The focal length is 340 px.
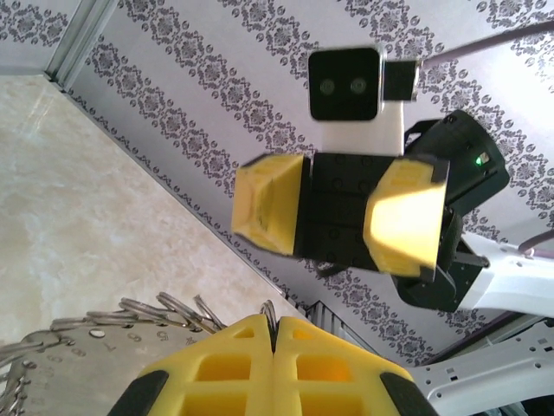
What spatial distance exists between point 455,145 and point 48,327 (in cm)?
40.2

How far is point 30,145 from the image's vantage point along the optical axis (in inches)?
19.11

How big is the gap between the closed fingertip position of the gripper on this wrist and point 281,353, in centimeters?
2.3

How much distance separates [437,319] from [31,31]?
3.129 ft

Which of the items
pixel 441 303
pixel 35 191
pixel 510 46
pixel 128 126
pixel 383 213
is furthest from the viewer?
pixel 128 126

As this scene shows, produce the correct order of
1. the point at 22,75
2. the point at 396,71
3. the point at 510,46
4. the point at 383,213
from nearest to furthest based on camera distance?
the point at 383,213 → the point at 396,71 → the point at 510,46 → the point at 22,75

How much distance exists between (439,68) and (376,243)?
566mm

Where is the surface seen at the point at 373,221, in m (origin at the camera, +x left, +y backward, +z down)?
(-0.037, -0.123, 0.004)

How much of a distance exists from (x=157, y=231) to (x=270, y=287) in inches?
9.80

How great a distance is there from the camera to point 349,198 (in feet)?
0.670

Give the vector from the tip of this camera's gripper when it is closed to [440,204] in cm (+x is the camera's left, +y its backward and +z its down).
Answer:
(-6.6, -3.9, -3.7)

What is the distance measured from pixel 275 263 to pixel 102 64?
546 mm

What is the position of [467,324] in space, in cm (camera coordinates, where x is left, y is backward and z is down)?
(-42.1, -72.1, 24.3)

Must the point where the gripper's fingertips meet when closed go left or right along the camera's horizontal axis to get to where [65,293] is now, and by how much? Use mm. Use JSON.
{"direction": "left", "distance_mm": 230}

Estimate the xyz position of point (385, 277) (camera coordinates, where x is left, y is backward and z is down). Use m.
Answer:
(-0.242, -0.719, 0.141)

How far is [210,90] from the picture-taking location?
0.657 metres

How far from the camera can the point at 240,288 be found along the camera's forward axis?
23.71 inches

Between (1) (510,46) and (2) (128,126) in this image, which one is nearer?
(1) (510,46)

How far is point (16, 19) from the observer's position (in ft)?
1.770

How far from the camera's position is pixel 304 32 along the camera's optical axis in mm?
591

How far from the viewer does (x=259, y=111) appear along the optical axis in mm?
653

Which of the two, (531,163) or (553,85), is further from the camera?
(531,163)

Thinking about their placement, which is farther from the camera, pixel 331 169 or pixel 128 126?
pixel 128 126

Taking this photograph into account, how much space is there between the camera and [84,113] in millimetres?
629

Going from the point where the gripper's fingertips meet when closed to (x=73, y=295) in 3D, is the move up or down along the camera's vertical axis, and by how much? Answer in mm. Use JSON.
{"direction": "down", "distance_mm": 61}

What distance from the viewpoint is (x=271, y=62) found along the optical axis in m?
0.619
